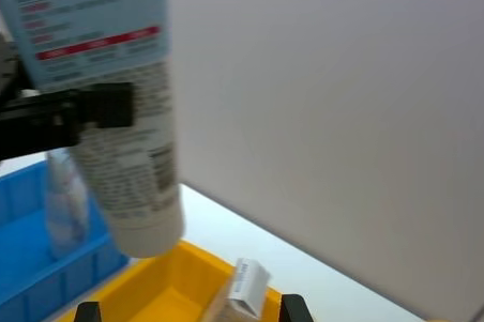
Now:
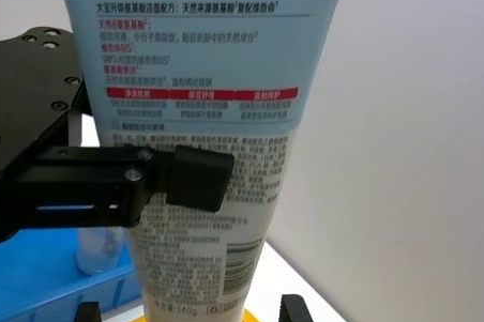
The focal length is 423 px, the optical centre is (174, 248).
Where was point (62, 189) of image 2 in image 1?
[36, 124]
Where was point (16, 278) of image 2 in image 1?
[1, 280]
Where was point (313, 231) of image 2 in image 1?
[250, 182]
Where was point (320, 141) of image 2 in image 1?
[235, 102]
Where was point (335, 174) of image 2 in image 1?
[255, 127]
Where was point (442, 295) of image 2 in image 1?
[365, 203]
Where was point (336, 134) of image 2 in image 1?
[246, 92]
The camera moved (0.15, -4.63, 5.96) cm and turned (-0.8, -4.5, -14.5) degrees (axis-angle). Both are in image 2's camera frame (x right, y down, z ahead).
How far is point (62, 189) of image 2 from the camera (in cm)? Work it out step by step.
Same point in image 1: (36, 124)
Lens distortion: small
Without the rotation = (36, 124) rotated by (0.8, 4.5, 14.5) degrees = (106, 94)
Shift in y = 94 - 189 = -95 px
Pixels from centre = 94 - 248 = -154 px
Depth = (focal length * move down - pixels from centre * move ahead) / shift = (423 * (-4.63) - (-154) * 5.96) / (-95) = (-1958.49 - (-917.84)) / (-95) = -1040.65 / (-95) = 11.0 cm
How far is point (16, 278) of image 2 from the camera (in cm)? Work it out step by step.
Same point in image 1: (1, 280)
Lens distortion: small
Without the rotation = (1, 280) rotated by (0.8, 4.5, 14.5) degrees = (37, 234)
Shift in y = 234 - 278 = -44 px
Pixels from centre = 234 - 248 = -14 px
Depth = (focal length * move down - pixels from centre * move ahead) / shift = (423 * (-4.63) - (-14) * 5.96) / (-44) = (-1958.49 - (-83.44)) / (-44) = -1875.05 / (-44) = 42.6 cm
